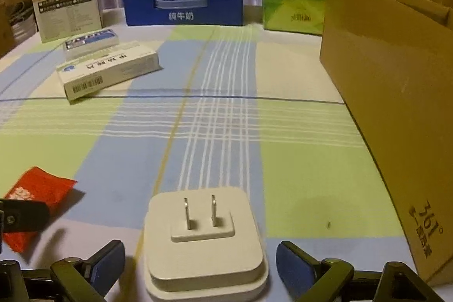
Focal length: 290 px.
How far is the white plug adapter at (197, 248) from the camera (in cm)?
12.6
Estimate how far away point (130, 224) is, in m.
0.183
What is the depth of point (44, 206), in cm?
15.6
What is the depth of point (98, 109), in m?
0.289
